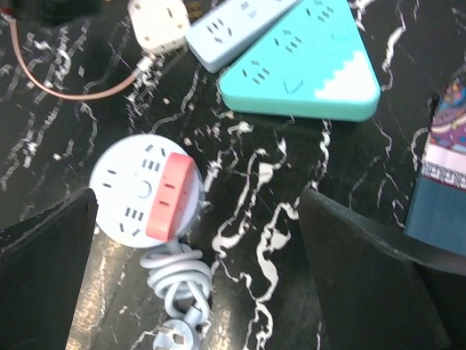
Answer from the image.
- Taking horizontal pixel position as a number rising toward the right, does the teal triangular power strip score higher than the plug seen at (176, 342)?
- yes
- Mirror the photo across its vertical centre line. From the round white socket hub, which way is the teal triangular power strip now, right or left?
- left
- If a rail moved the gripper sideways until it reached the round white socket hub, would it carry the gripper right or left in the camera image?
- left
